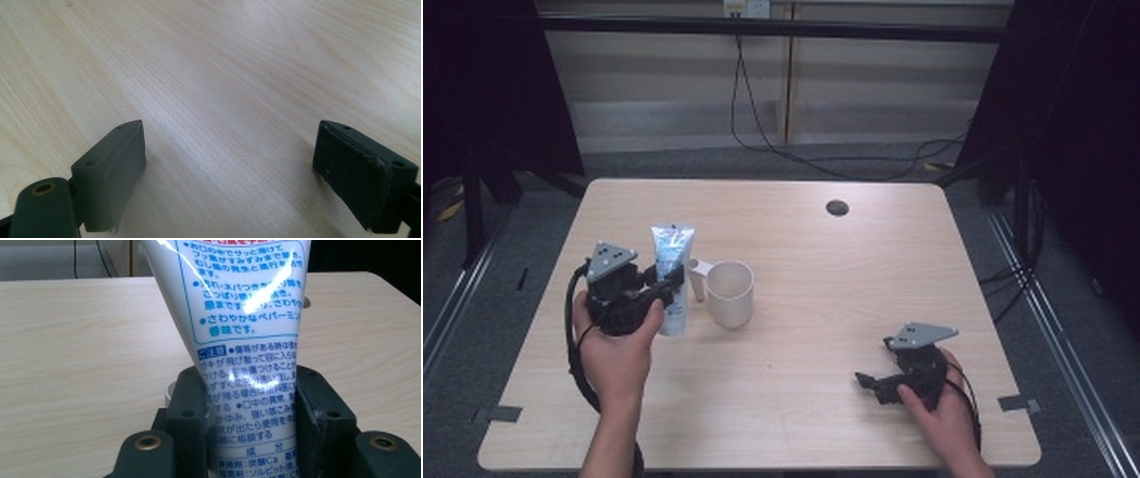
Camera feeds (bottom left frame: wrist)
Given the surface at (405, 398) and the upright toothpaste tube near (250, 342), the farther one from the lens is the surface at (405, 398).
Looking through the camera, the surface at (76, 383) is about 0.32 meters away.
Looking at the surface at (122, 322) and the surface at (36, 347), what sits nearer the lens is the surface at (36, 347).
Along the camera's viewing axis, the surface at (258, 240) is 0.09 meters out.
